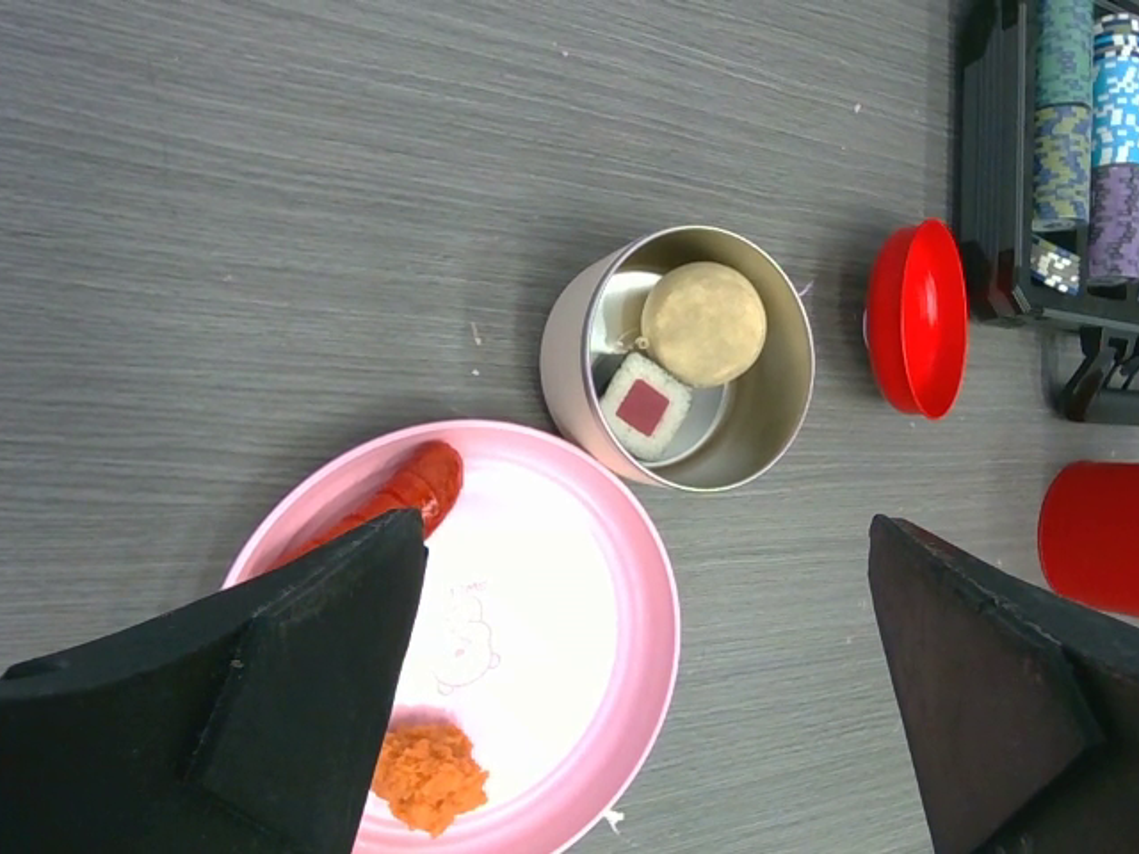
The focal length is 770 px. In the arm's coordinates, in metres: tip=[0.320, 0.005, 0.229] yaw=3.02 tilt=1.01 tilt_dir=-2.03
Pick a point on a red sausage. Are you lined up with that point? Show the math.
Red sausage: at (410, 490)
Going straight down, the gripper lands at: (438, 498)
Error right in the picture ≈ -0.010 m
Error up in the picture ≈ 0.003 m
Picture right, in the arm's axes = (cos(yaw), sin(yaw)) = (cos(3.02), sin(3.02)) = (-0.993, 0.121)
Picture up, in the arm's axes = (-sin(yaw), cos(yaw)) = (-0.121, -0.993)
Move = error right × picture right + error up × picture up = -0.010 × (-0.993, 0.121) + 0.003 × (-0.121, -0.993) = (0.010, -0.004) m
New position = tip + move = (0.320, 0.005) + (0.010, -0.004) = (0.330, 0.001) m
Length of the move = √(0.010² + (-0.004)²) = 0.011 m
Lined up (within 0.02 m)? 0.011 < 0.02, so yes
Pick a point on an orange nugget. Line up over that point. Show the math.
Orange nugget: at (429, 778)
Going straight down, the gripper lands at: (438, 498)
Error right in the picture ≈ -0.003 m
Error up in the picture ≈ -0.111 m
Picture right, in the arm's axes = (cos(yaw), sin(yaw)) = (cos(3.02), sin(3.02)) = (-0.993, 0.121)
Picture up, in the arm's axes = (-sin(yaw), cos(yaw)) = (-0.121, -0.993)
Move = error right × picture right + error up × picture up = -0.003 × (-0.993, 0.121) + (-0.111) × (-0.121, -0.993) = (0.016, 0.110) m
New position = tip + move = (0.320, 0.005) + (0.016, 0.110) = (0.336, 0.115) m
Length of the move = √(0.016² + 0.110²) = 0.111 m
Lined up already (within 0.02 m)? 0.111 ≥ 0.02, so no
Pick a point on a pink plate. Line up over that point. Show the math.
Pink plate: at (561, 588)
Going straight down, the gripper lands at: (438, 498)
Error right in the picture ≈ 0.064 m
Error up in the picture ≈ -0.044 m
Picture right, in the arm's axes = (cos(yaw), sin(yaw)) = (cos(3.02), sin(3.02)) = (-0.993, 0.121)
Picture up, in the arm's axes = (-sin(yaw), cos(yaw)) = (-0.121, -0.993)
Move = error right × picture right + error up × picture up = 0.064 × (-0.993, 0.121) + (-0.044) × (-0.121, -0.993) = (-0.058, 0.051) m
New position = tip + move = (0.320, 0.005) + (-0.058, 0.051) = (0.262, 0.056) m
Length of the move = √((-0.058)² + 0.051²) = 0.077 m
Lined up already (within 0.02 m)? 0.077 ≥ 0.02, so no
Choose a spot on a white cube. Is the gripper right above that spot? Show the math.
White cube: at (643, 402)
Going straight down, the gripper lands at: (438, 498)
Error right in the picture ≈ 0.093 m
Error up in the picture ≈ 0.043 m
Picture right, in the arm's axes = (cos(yaw), sin(yaw)) = (cos(3.02), sin(3.02)) = (-0.993, 0.121)
Picture up, in the arm's axes = (-sin(yaw), cos(yaw)) = (-0.121, -0.993)
Move = error right × picture right + error up × picture up = 0.093 × (-0.993, 0.121) + 0.043 × (-0.121, -0.993) = (-0.098, -0.031) m
New position = tip + move = (0.320, 0.005) + (-0.098, -0.031) = (0.222, -0.026) m
Length of the move = √((-0.098)² + (-0.031)²) = 0.103 m
Lined up (within 0.02 m)? 0.103 ≥ 0.02, so no
